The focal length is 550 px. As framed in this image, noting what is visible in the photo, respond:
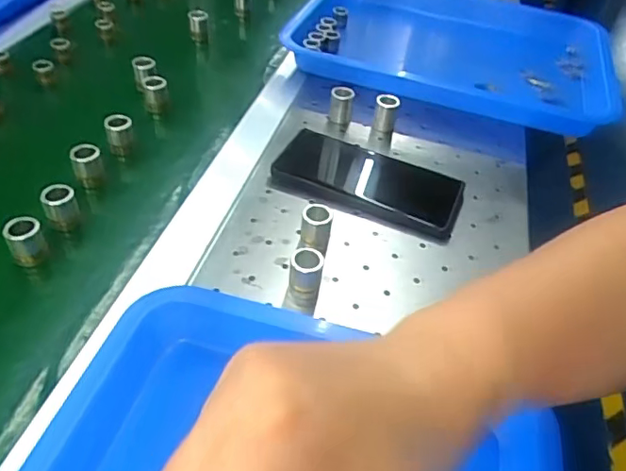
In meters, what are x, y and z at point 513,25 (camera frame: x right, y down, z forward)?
(0.279, -0.291, 0.758)

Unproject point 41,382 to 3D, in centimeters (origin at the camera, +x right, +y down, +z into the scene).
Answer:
(-16.7, 9.1, 33.9)

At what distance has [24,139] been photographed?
0.56 meters

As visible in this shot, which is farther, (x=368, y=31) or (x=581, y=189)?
(x=581, y=189)

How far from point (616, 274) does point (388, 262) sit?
186 mm

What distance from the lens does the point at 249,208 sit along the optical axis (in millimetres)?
454

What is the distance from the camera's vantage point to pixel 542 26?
755 mm

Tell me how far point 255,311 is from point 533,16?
64.6 centimetres

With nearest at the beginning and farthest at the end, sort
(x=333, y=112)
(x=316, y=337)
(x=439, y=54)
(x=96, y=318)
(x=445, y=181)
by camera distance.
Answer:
(x=316, y=337), (x=96, y=318), (x=445, y=181), (x=333, y=112), (x=439, y=54)

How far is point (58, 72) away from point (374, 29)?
1.448 feet

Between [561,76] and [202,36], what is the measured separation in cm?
45.5

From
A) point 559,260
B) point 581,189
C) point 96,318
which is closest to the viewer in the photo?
point 559,260

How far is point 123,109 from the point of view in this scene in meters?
0.63

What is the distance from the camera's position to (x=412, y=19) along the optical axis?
2.642ft

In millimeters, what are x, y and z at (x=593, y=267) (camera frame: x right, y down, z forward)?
(134, 15, 262)

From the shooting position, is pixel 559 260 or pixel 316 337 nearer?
pixel 559 260

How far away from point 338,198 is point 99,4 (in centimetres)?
48.6

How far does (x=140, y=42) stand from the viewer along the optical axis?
34.33 inches

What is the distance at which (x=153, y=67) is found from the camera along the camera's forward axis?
0.59 m

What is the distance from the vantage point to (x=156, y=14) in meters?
0.83

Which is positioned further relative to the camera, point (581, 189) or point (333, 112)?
point (581, 189)

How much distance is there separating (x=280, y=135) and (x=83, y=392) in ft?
1.08

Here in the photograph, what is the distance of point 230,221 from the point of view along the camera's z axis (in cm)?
44.6
